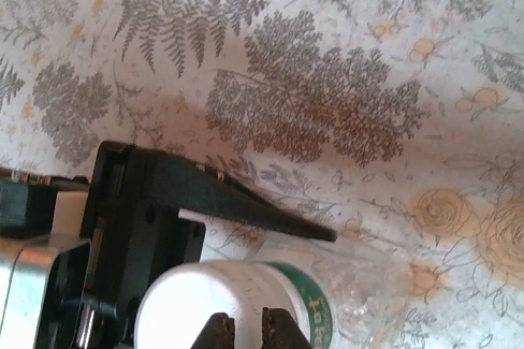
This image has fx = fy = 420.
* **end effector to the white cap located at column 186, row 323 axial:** 0.007 m
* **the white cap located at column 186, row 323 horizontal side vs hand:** Left
